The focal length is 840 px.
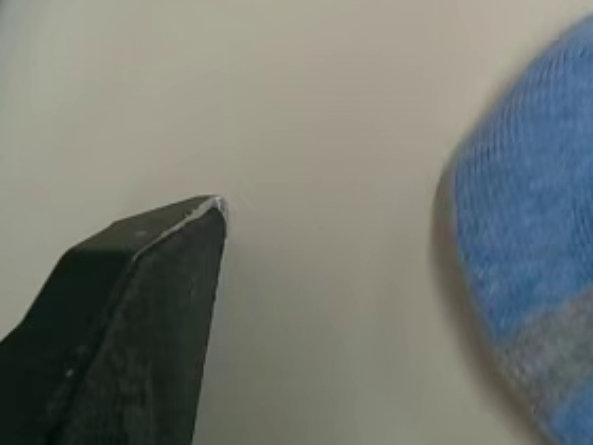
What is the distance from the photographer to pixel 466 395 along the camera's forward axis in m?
0.101

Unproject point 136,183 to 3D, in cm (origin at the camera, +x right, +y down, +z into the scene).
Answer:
(-2.1, -0.5, 11.5)

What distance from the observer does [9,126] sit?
4.71 inches

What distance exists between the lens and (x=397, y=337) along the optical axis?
0.342 feet

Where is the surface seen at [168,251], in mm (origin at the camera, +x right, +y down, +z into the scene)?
(-12, 3, 84)

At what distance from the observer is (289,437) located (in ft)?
0.328

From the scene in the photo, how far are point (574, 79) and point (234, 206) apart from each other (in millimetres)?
48

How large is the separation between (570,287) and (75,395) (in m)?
0.057

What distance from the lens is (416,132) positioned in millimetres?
118

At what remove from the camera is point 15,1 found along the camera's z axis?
130mm

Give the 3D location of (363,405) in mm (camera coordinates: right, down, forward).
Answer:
(8, 21, 101)

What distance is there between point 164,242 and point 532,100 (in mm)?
50

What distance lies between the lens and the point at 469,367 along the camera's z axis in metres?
0.102

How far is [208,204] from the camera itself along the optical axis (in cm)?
9.9

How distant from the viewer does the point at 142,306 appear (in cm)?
7.6

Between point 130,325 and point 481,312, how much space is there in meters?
0.043
